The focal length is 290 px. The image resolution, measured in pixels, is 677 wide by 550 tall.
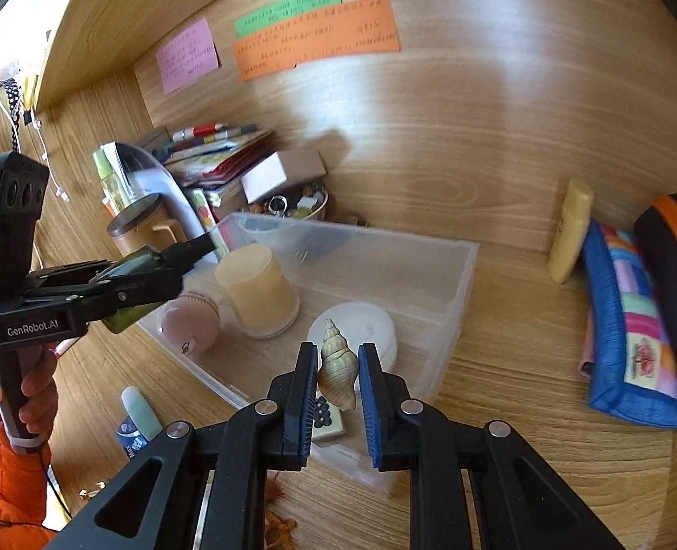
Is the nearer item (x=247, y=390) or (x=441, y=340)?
(x=441, y=340)

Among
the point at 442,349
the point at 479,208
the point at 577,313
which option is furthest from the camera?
the point at 479,208

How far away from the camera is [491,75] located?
0.18 metres

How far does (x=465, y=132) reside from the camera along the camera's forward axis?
234 millimetres

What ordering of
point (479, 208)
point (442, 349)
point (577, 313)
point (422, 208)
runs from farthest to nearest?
point (422, 208) > point (479, 208) > point (577, 313) > point (442, 349)

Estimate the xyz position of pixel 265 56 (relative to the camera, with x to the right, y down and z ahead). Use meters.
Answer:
(-0.085, -0.259, 0.260)

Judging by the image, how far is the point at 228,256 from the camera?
0.803 ft

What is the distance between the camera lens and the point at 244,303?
0.739 ft

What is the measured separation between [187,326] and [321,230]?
0.14 m

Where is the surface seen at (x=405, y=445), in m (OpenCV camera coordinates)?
(0.019, 0.046, 0.067)

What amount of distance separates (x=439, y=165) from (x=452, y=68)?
0.10 meters

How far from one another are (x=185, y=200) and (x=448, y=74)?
1.039 ft

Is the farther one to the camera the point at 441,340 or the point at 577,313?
the point at 577,313

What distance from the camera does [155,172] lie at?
0.29 meters

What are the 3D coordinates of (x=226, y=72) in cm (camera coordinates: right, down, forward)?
(-14.8, -27.2, 29.2)

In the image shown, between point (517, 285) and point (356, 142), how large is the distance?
228 mm

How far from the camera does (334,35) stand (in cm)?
21.7

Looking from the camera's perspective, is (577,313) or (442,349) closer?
(442,349)

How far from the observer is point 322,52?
23.5cm

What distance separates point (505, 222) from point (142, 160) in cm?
43.0

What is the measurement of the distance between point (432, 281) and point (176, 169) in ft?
1.02

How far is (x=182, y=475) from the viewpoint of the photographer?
0.161 ft

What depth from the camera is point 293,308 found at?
26.0 centimetres
